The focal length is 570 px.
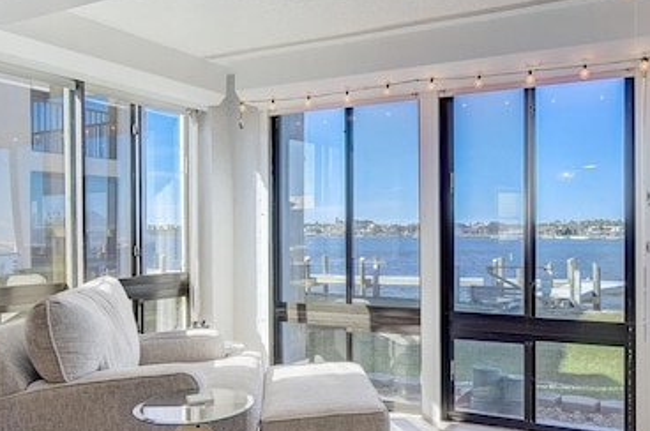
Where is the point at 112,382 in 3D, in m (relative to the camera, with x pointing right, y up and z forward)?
(-0.94, -0.76, 2.71)

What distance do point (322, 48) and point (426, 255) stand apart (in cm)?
163

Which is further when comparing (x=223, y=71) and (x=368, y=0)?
(x=223, y=71)

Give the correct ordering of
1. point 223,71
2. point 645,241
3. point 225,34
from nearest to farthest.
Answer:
point 645,241 → point 225,34 → point 223,71

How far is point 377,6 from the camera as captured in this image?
3296 mm

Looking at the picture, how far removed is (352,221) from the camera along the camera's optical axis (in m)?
4.47

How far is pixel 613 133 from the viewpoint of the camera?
3.48 metres

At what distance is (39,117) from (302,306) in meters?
2.25

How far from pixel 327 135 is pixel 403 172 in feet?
2.44

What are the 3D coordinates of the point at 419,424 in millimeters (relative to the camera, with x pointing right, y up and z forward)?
(666, -1464, 3893)

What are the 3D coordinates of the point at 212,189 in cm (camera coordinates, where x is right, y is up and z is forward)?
(-88, 20, 478)

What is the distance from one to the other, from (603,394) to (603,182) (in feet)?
4.54

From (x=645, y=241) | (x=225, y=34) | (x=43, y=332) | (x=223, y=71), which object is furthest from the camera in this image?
(x=223, y=71)

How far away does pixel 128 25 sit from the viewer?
381 cm

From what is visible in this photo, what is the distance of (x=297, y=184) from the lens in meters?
4.81

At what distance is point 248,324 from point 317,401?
6.55 feet

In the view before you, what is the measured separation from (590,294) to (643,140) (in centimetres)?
103

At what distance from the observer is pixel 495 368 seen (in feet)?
12.7

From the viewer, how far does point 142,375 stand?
2.72 meters

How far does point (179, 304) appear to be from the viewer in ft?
15.6

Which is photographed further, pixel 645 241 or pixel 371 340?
pixel 371 340

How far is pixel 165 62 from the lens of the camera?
4191 mm

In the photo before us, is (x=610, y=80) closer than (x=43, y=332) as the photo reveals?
No
